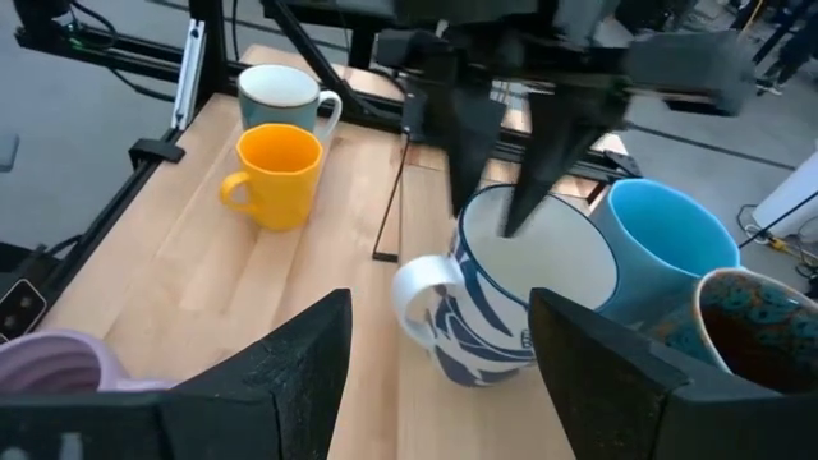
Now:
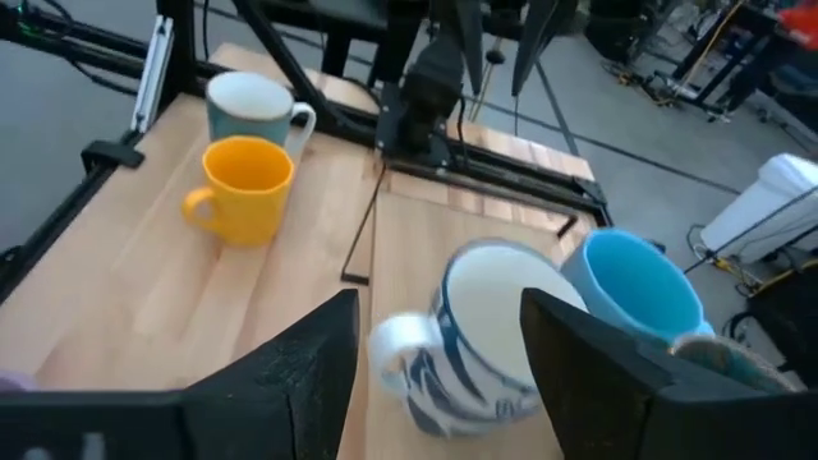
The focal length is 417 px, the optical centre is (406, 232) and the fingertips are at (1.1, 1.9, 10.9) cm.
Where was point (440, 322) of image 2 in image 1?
[459, 260]
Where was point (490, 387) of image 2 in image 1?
[513, 318]
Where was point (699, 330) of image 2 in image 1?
[734, 271]
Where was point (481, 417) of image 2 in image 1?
[506, 352]
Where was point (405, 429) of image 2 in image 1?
[436, 380]
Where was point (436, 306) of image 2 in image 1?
[453, 246]
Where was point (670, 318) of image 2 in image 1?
[704, 264]
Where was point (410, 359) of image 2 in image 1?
[434, 307]
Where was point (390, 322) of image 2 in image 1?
[410, 266]
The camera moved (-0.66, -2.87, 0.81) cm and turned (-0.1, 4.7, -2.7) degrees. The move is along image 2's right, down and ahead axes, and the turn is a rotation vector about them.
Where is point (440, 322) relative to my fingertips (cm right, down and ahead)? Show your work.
Match in image 1: (459, 260)
Lens distortion: small
Corrected for the turn = (459, 260) rotated by (0.1, -4.7, 2.7) degrees = (423, 261)
Disparity in y = 261 − 322 = -61 px
Pixels from centre = 261 − 232 = 29 px
Depth = (focal length × move down − pixels from centre × move ahead) / disparity = (417 × (-2.87) − 29 × 0.81) / (-61) = (-1196.79 − 23.49) / (-61) = -1220.28 / (-61) = 20.0 cm
Right of the camera = (x − centre x) × depth / focal length = (440 − 406) × 20.0 / 417 = 1.6 cm
Down from the camera = (y − centre y) × depth / focal length = (322 − 232) × 20.0 / 417 = 4.3 cm
From the fingertips = (right, down, depth) − fingertips = (1.6, 4.3, 20.0) − (1.1, 1.9, 10.9) = (0.5, 2.4, 9.1) cm
Would closing now pinch that exact spot? no
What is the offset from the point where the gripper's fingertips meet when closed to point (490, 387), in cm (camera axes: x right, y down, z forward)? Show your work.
Match in image 1: (513, 318)
Lens distortion: small
Corrected for the turn = (513, 318) rotated by (0.1, -4.7, 2.7) degrees = (473, 320)
Disparity in y = 320 − 387 = -67 px
Pixels from centre = 320 − 232 = 88 px
Depth = (focal length × move down − pixels from centre × move ahead) / disparity = (417 × (-2.87) − 88 × 0.81) / (-67) = (-1196.79 − 71.28) / (-67) = -1268.07 / (-67) = 18.9 cm
Right of the camera = (x − centre x) × depth / focal length = (490 − 406) × 18.9 / 417 = 3.8 cm
Down from the camera = (y − centre y) × depth / focal length = (387 − 232) × 18.9 / 417 = 7.0 cm
From the fingertips = (right, down, depth) − fingertips = (3.8, 7.0, 18.9) − (1.1, 1.9, 10.9) = (2.7, 5.1, 8.0) cm
Would closing now pinch that exact spot? no
